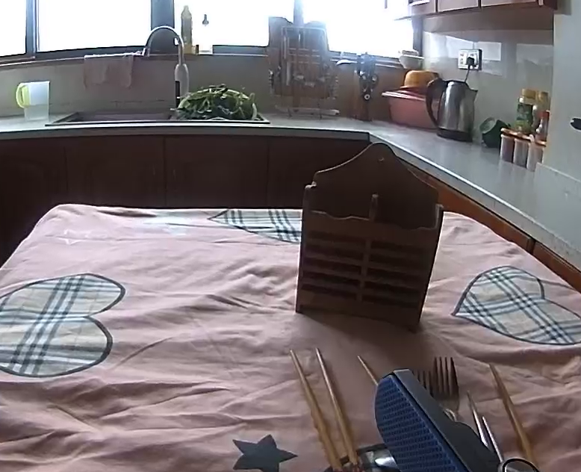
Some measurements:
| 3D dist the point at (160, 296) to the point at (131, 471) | 0.8 ft. |
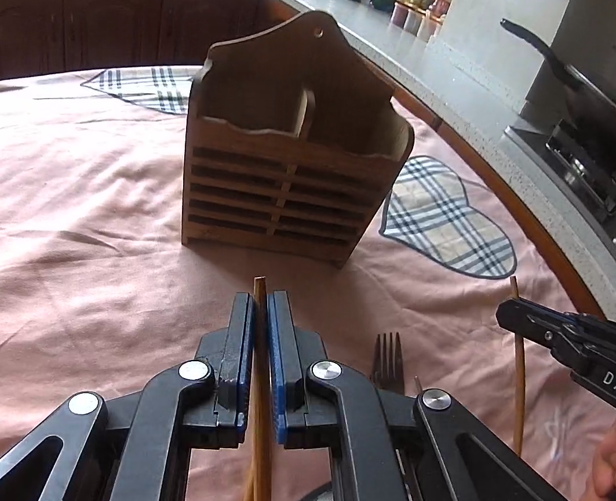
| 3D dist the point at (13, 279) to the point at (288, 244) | 0.7 ft. |
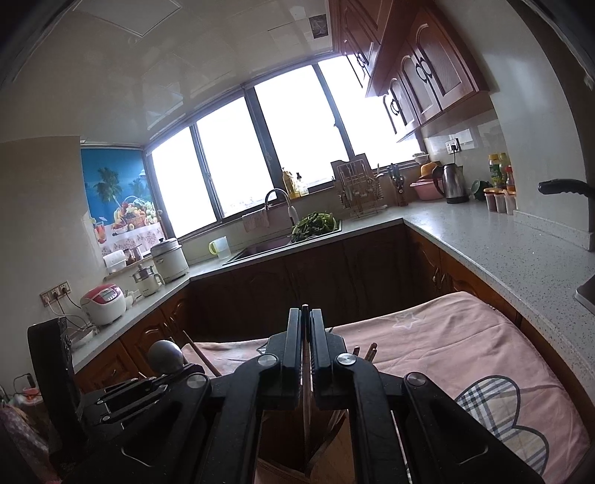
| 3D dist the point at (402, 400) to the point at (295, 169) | 6.4 ft. |
